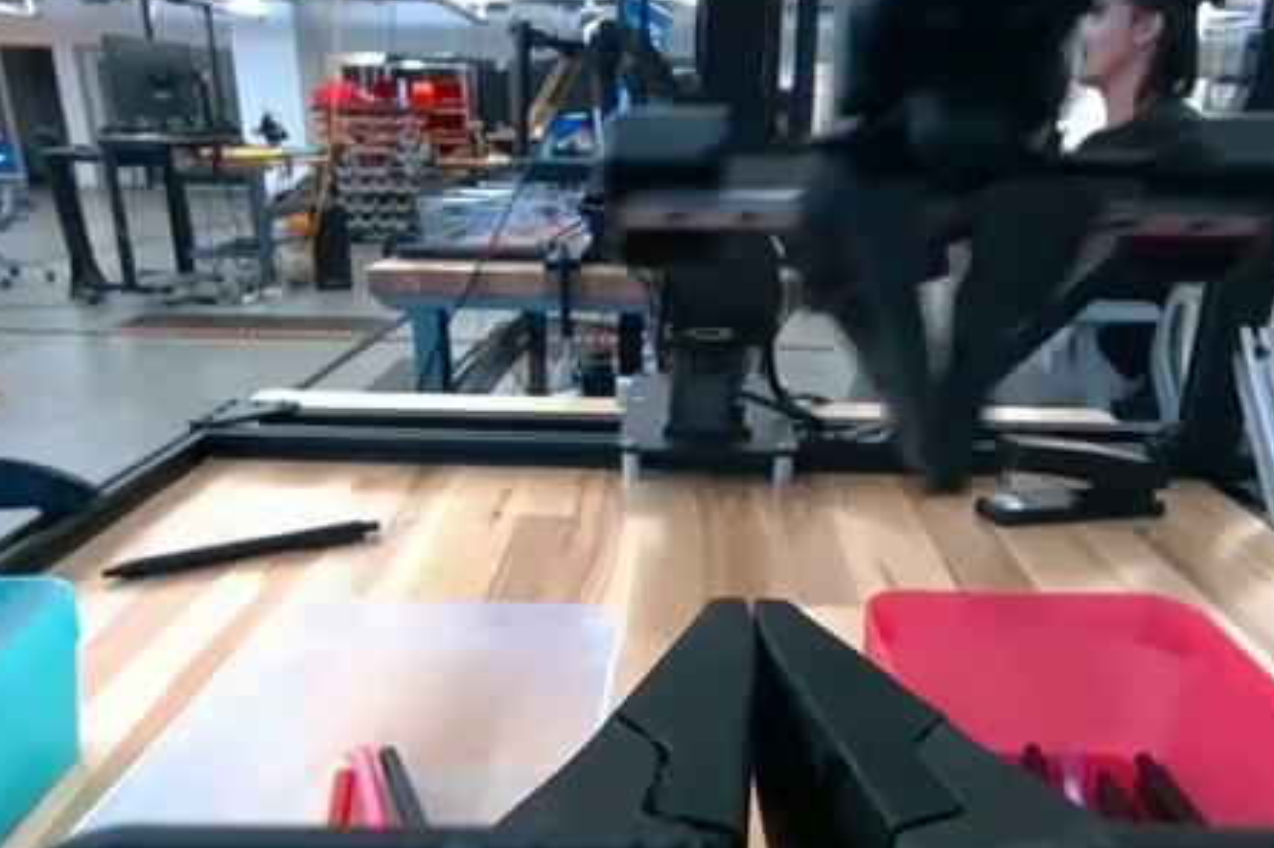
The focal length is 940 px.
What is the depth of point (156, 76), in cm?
434.2
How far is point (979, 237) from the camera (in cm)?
23.3
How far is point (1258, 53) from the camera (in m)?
0.582
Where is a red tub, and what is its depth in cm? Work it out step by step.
Location: (1097, 676)
Edges: (1129, 779), (1181, 606)
Apparent size = √((1181 - 1129)² + (779 - 606)²) = 181 px
True size ≈ 7.0 cm
Depth = focal length · true size / apparent size = 940 · 7.0 / 181 = 36.4 cm
